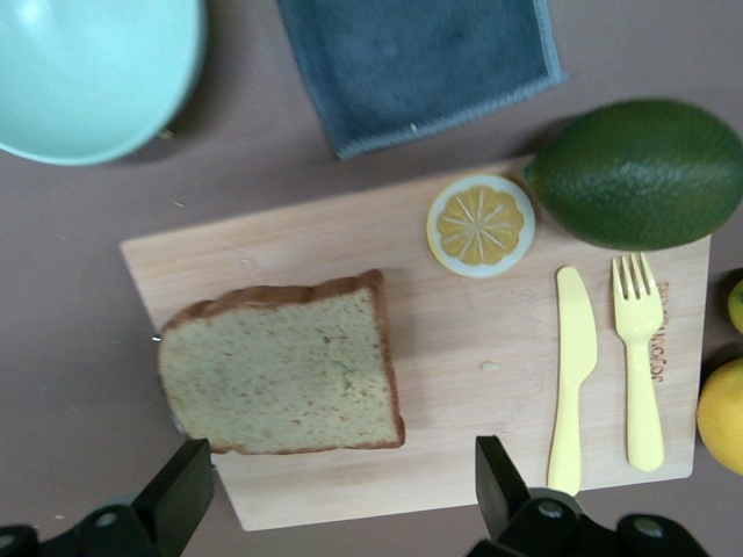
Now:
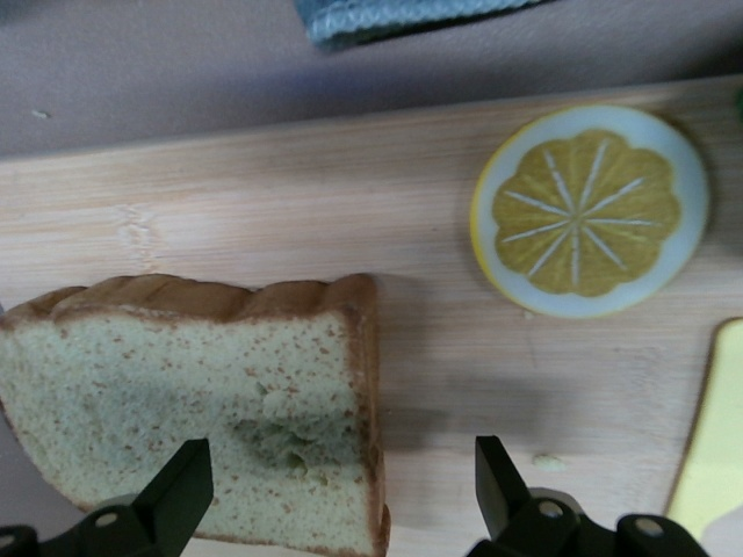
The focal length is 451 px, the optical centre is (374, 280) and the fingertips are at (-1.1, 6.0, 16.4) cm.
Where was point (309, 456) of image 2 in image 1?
[355, 378]
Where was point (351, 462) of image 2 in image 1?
[379, 377]
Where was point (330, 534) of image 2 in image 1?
[370, 431]
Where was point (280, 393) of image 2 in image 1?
[337, 341]
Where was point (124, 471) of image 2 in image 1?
[239, 413]
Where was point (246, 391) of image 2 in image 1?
[317, 343]
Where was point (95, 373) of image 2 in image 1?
[226, 347]
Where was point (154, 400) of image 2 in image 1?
[262, 359]
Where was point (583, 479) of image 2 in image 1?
[511, 374]
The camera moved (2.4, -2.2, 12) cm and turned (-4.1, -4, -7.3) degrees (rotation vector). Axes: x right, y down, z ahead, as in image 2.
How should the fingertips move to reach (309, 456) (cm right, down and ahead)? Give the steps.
Match in image 1: (355, 378)
Lens distortion: small
Without the rotation = (355, 378) rotated by (4.1, 4, 7.3) degrees = (376, 343)
Disparity in y = 343 - 456 = -113 px
Pixels from centre = 343 - 280 = 63 px
Depth = (focal length * move down - pixels from centre * move ahead) / disparity = (451 * (-2.2) - 63 * 12) / (-113) = (-992.2 - 756) / (-113) = -1748.2 / (-113) = 15.5 cm
Right of the camera = (x - centre x) * depth / focal length = (309 - 374) * 15.5 / 451 = -2.2 cm
Down from the camera = (y - centre y) * depth / focal length = (456 - 280) * 15.5 / 451 = 6.0 cm
Offset = (right, down, depth) - fingertips = (-2.2, 6.0, 15.5) - (-1.1, 6.0, 16.4) = (-1.1, 0.0, -0.9) cm
Between the fingers? yes
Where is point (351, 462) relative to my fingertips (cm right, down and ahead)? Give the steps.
Match in image 1: (379, 377)
Lens distortion: small
Without the rotation = (379, 377) rotated by (4.1, 4, 7.3) degrees = (400, 346)
Disparity in y = 346 - 462 = -116 px
Pixels from centre = 346 - 280 = 66 px
Depth = (focal length * move down - pixels from centre * move ahead) / disparity = (451 * (-2.2) - 66 * 12) / (-116) = (-992.2 - 792) / (-116) = -1784.2 / (-116) = 15.4 cm
Right of the camera = (x - centre x) * depth / focal length = (351 - 374) * 15.4 / 451 = -0.8 cm
Down from the camera = (y - centre y) * depth / focal length = (462 - 280) * 15.4 / 451 = 6.2 cm
Offset = (right, down, depth) - fingertips = (-0.8, 6.2, 15.4) - (-1.1, 6.0, 16.4) = (0.3, 0.2, -1.0) cm
Between the fingers? yes
